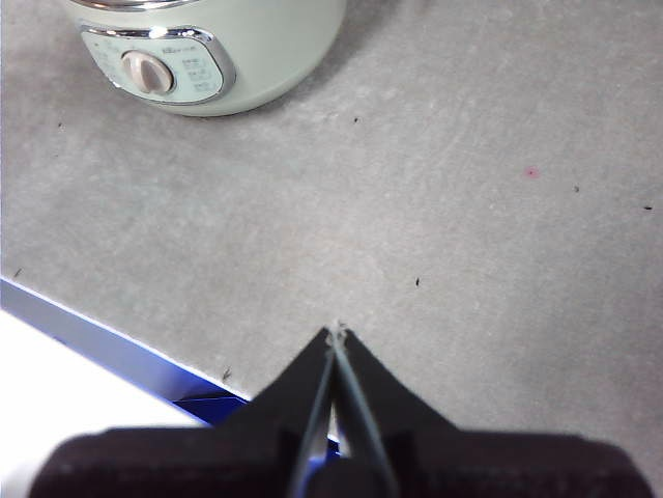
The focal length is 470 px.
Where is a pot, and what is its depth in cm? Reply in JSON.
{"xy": [250, 53], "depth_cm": 36.3}
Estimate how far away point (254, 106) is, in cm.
41.8
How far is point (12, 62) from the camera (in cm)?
50.7
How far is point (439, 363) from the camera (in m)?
0.335
